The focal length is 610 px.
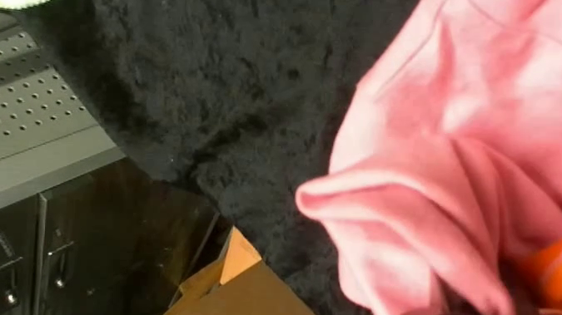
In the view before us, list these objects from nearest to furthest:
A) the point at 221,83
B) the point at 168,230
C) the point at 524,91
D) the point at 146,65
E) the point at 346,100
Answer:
the point at 524,91
the point at 346,100
the point at 221,83
the point at 146,65
the point at 168,230

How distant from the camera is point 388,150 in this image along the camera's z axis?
16.0 centimetres

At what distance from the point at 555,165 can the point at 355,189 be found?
5.4cm

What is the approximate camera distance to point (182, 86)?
306 millimetres

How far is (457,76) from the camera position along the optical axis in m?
0.162

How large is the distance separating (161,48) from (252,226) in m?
0.096

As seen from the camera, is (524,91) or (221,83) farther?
(221,83)

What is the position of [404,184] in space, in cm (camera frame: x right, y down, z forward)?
(3.1, 0.7, 15.0)

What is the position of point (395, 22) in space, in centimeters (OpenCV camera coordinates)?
(3.8, -4.5, 20.4)

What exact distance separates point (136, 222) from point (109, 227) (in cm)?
9.8

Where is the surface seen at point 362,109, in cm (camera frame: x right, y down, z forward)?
(2.3, -1.3, 17.2)

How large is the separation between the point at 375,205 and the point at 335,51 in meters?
0.094

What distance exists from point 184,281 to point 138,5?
1.786 meters

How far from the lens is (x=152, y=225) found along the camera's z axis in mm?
1530

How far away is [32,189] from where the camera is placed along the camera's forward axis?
103.6 centimetres

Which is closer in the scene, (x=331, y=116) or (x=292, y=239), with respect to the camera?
(x=331, y=116)

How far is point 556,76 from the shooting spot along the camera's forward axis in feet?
0.500

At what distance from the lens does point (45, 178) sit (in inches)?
40.84

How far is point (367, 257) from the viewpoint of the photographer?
15.2cm

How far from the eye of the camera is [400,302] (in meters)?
0.146

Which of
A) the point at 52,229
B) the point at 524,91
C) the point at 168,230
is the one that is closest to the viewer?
the point at 524,91

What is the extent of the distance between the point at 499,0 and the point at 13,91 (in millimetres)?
1055
